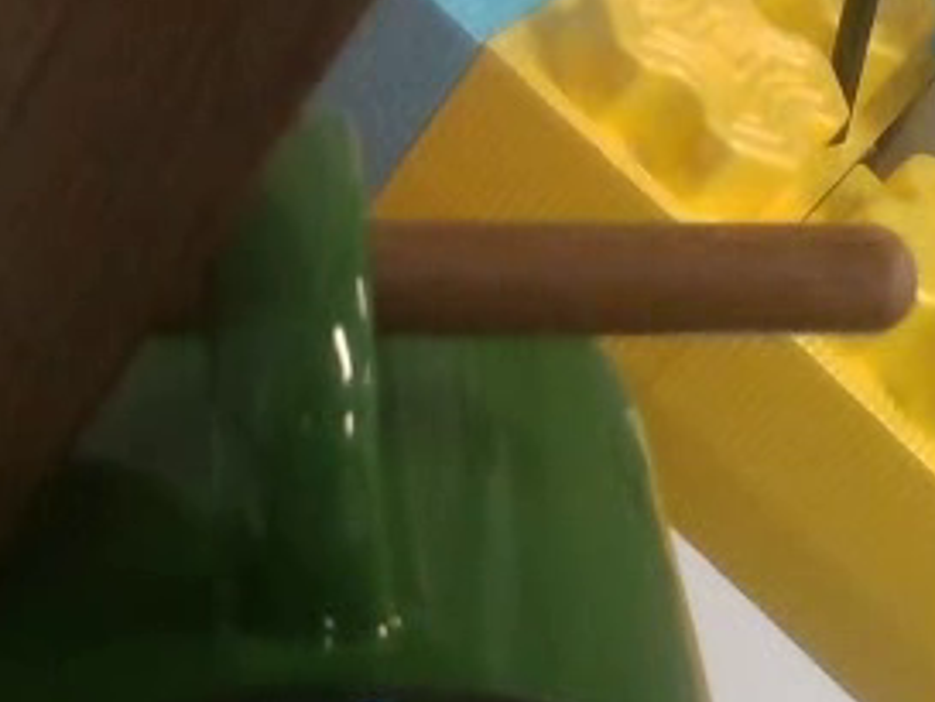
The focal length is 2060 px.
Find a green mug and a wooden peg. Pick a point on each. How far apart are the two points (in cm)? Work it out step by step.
Green mug: at (303, 669), depth ≈ 16.0 cm
Wooden peg: at (645, 275), depth ≈ 16.7 cm
Offset across the image ≈ 4.1 cm
Depth offset = 16.7 − 16.0 = 0.7 cm
Distance = √(offset across the image² + depth offset²) = √(4.1² + 0.7²) = 4.2 cm
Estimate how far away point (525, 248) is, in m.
0.168
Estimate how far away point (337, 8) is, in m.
0.134
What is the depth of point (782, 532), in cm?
91.0
